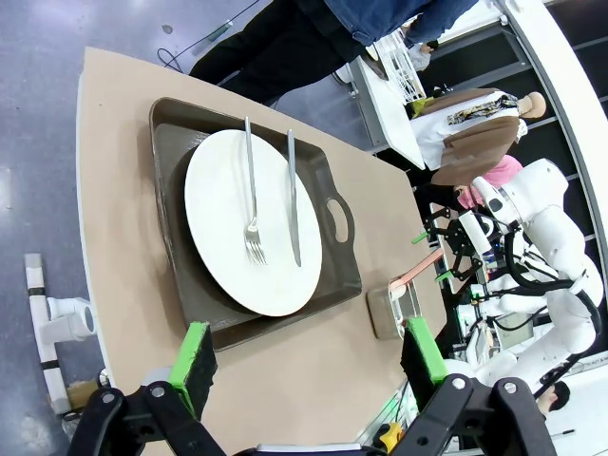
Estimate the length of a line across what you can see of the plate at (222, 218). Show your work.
Physical size: about 24.7 cm
Opposite edges: (217, 133), (289, 313)
Apparent size = sqrt((289 - 217)^2 + (313 - 133)^2) = 194 px
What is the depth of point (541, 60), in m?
3.183
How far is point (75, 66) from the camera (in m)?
1.107
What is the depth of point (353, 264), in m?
0.627
